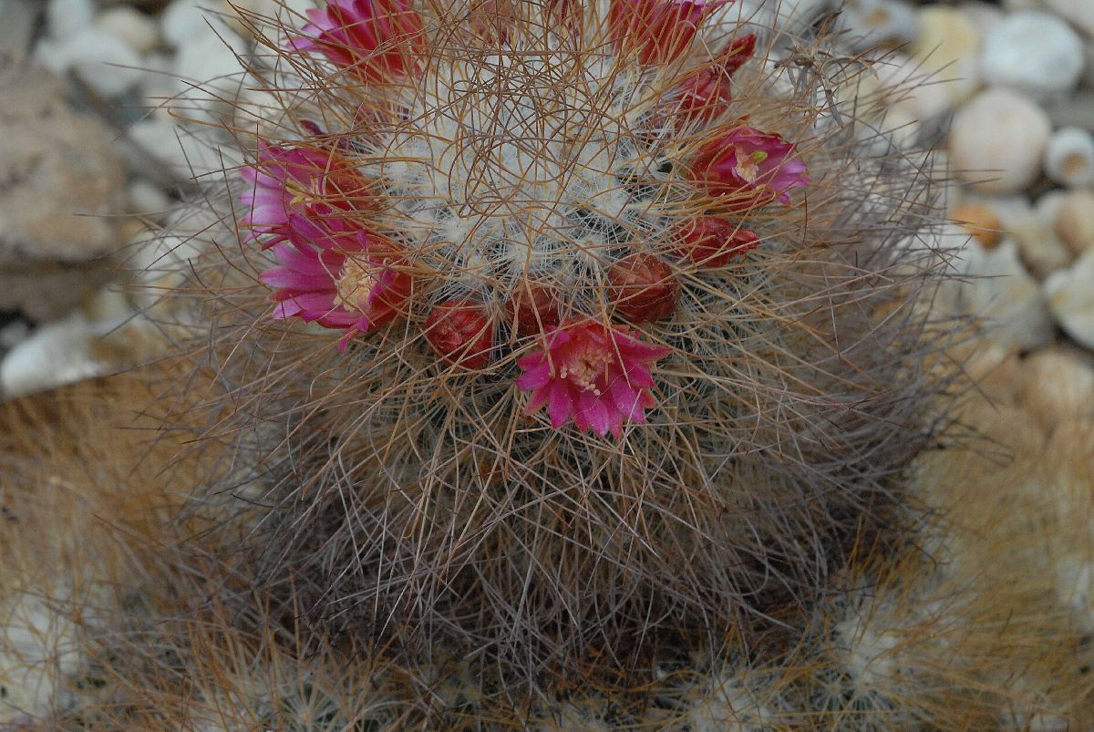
<question>Give me the longest visible dimension of the red flower bud @ (713, 83). No need to be exact.</question>
<answer>17 mm.</answer>
<question>Width of the pink flower @ (591, 376) please. No need to be exact.</question>
<answer>17 mm.</answer>
<question>How distant is the pink flower @ (591, 376) from the red flower bud @ (713, 83)? No need to be exact.</question>
<answer>47 mm.</answer>
<question>For this image, determine the depth of the pink flower @ (591, 376). No need to be exact.</question>
<answer>203 mm.</answer>
